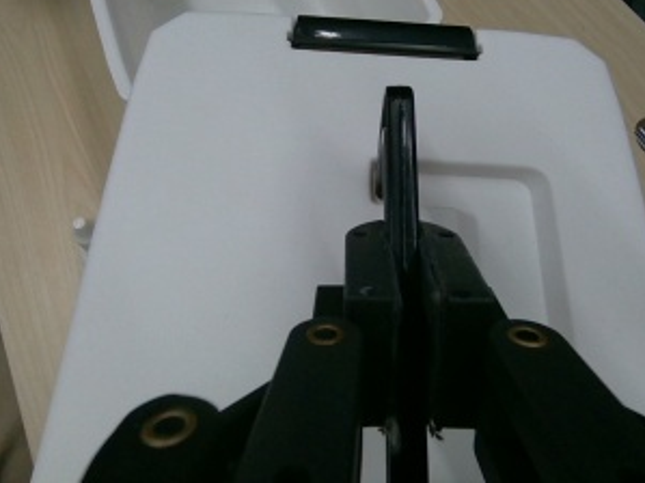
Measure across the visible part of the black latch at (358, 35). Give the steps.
Physical size: about 6.8 cm
Edge pixels: (292, 31), (477, 43)
Apparent size = sqrt((477 - 292)^2 + (43 - 31)^2) = 185 px
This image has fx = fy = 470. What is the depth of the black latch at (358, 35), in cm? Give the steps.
Distance = focal length * physical size / apparent size = 470 * 6.8 / 185 = 17.3 cm
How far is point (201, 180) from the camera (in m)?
0.141
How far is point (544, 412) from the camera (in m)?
0.054
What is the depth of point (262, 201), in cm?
13.8
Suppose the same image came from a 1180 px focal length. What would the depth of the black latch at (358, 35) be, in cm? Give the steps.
Distance = focal length * physical size / apparent size = 1180 * 6.8 / 185 = 43.4 cm
